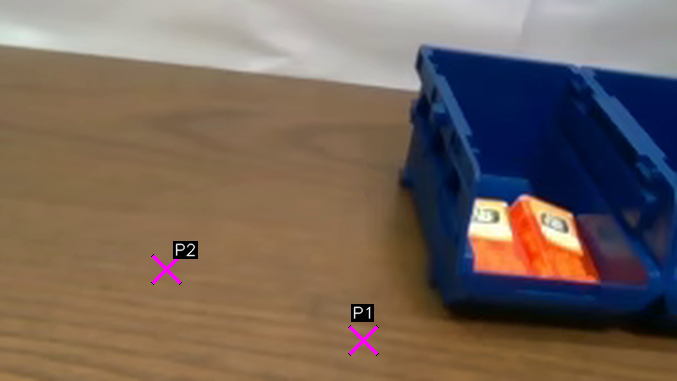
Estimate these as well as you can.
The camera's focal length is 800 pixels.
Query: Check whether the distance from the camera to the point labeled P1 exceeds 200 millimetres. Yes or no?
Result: yes
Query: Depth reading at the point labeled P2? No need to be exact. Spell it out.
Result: three hundred eighty-eight millimetres
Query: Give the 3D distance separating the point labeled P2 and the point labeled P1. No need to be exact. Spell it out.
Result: one hundred three millimetres
